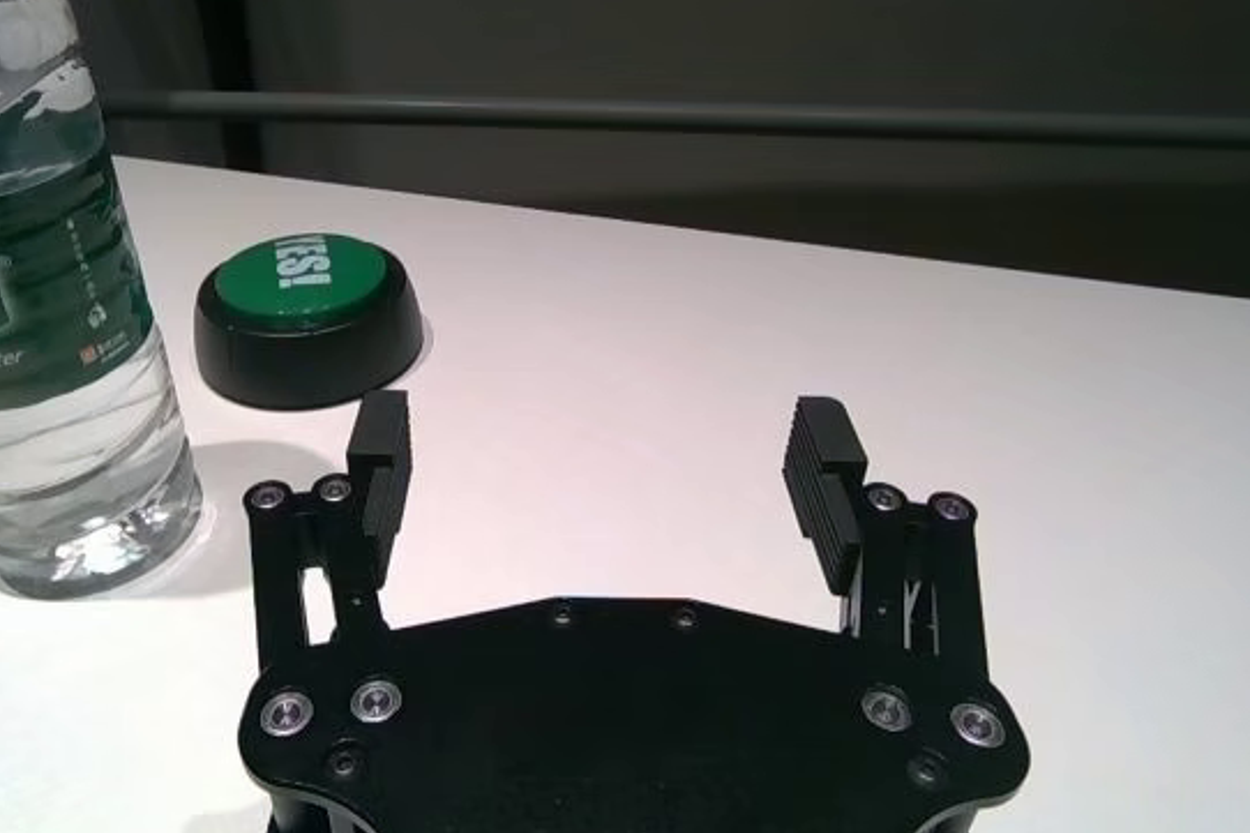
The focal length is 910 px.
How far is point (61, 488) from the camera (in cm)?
23.5
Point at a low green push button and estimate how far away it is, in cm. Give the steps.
Location: (307, 314)
Edges: (194, 321), (420, 321)
Apparent span = 420 - 194 = 226 px
Physical span ≈ 8.3 cm
Depth = focal length * physical span / apparent span = 910 * 8.3 / 226 = 33.4 cm
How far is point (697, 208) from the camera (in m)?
0.996
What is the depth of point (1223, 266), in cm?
91.8
